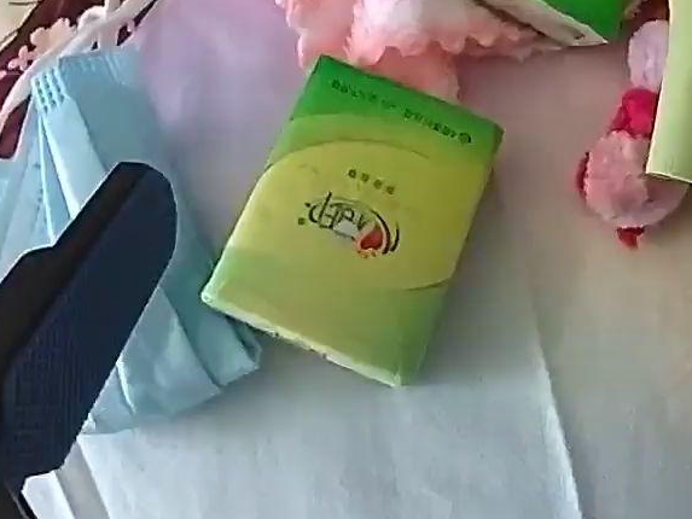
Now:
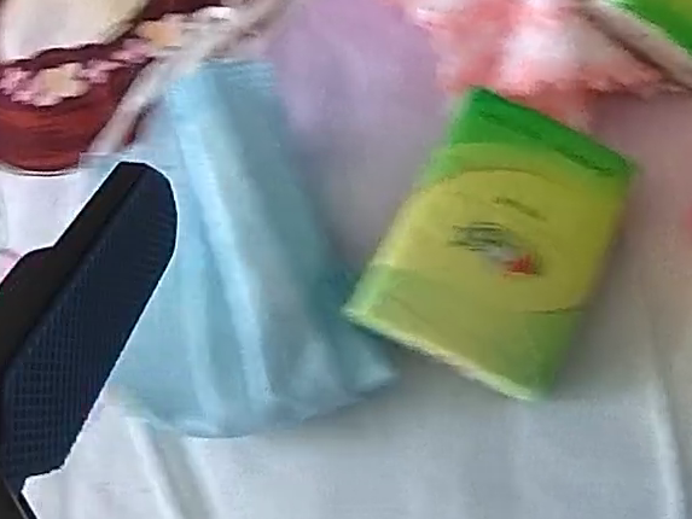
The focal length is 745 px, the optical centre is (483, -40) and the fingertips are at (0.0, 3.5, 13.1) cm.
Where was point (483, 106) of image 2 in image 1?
[332, 78]
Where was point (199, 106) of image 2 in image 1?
[54, 99]
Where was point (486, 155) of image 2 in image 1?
[330, 127]
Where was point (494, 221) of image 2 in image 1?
[345, 196]
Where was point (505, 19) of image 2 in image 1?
out of view
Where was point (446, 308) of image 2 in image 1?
[301, 290]
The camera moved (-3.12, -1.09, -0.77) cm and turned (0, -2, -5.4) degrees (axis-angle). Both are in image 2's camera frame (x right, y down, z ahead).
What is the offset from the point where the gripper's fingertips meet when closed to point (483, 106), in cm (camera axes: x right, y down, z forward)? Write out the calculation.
In image 1: (332, 78)
Lens distortion: small
With the camera's turn undone = (332, 78) rotated by (0, 2, 5.4) degrees = (349, 64)
Disparity in x = 349 - 483 = -134 px
Pixels from centre = 349 - 483 = -134 px
Depth = (focal length · move right - pixels from centre · move ahead) / disparity = (745 · (-3.12) - (-134) · (-0.77)) / (-134) = (-2324.4 - 103.18) / (-134) = -2427.58 / (-134) = 18.1 cm
Right of the camera = (x - centre x) · depth / focal length = (483 - 483) · 18.1 / 745 = 0.0 cm
Down from the camera = (y - centre y) · depth / focal length = (106 - (-40)) · 18.1 / 745 = 3.5 cm
Offset = (right, down, depth) - fingertips = (0.0, 3.5, 18.1) - (0.0, 3.5, 13.1) = (0.0, 0.0, 5.0) cm
Between the fingers? no
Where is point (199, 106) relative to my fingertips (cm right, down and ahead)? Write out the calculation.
In image 1: (54, 99)
Lens distortion: too large to triangulate
Estimated depth ≈ 16.2 cm
Right of the camera ≈ -6.6 cm
Down from the camera ≈ 3.4 cm
Offset = (right, down, depth) - fingertips = (-6.6, 3.4, 16.2) - (0.0, 3.5, 13.1) = (-6.6, -0.1, 3.1) cm
Between the fingers? no
